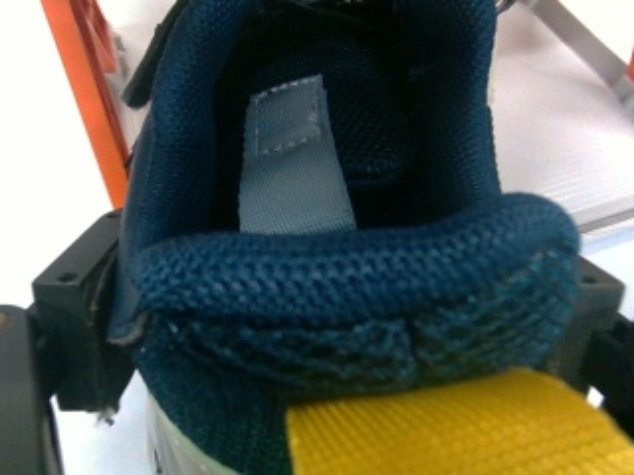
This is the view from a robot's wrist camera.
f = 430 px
What distance separates the orange post at pixel (92, 90) from the camera? Roughly is fine. Answer: 0.11 m.
Estimate how far from the lens the spot at pixel (30, 339) is. Roughly is fine. Answer: 0.06 m.
Between the spot at pixel (284, 220) and the spot at pixel (539, 74), how much farther out is the latter? Roughly is fine. Answer: 0.16 m.
Need to know the nearer one: the spot at pixel (438, 252) or the spot at pixel (52, 139). Answer: The spot at pixel (438, 252).
From where this photo was taken, how far away is the spot at pixel (84, 137)? Roughly is fine. Answer: 0.18 m.
